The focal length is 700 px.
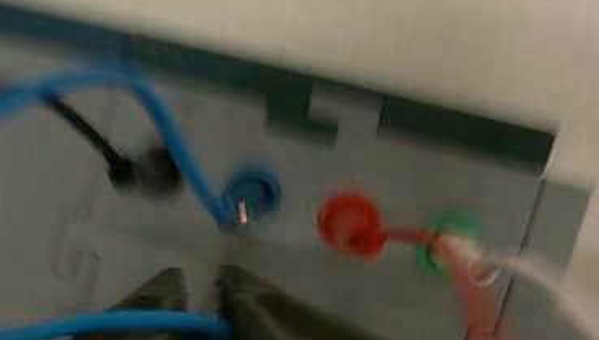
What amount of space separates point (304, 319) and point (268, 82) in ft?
0.232

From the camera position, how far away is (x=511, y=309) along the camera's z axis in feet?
0.546

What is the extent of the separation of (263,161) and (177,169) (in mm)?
21

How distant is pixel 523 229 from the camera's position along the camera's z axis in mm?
165

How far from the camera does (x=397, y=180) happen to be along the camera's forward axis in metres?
0.165

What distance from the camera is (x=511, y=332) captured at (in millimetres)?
167

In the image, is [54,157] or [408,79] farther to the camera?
[408,79]

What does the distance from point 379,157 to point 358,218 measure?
1.5cm

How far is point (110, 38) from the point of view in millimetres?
164

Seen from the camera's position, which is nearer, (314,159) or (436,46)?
(314,159)

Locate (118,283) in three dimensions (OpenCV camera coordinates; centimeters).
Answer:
(-4.5, 2.8, 16.9)

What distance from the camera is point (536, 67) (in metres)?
0.248

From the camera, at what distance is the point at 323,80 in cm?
16.4

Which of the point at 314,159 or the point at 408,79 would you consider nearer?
the point at 314,159

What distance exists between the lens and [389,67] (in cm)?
24.9

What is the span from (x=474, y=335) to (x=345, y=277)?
1.22 inches

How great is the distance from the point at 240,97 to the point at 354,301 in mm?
55

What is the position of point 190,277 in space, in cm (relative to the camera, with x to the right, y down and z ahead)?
(-2.7, 2.6, 16.8)

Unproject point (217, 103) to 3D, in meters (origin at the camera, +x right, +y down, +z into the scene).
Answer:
(-0.020, -0.016, 0.165)

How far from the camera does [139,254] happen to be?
16.8 cm
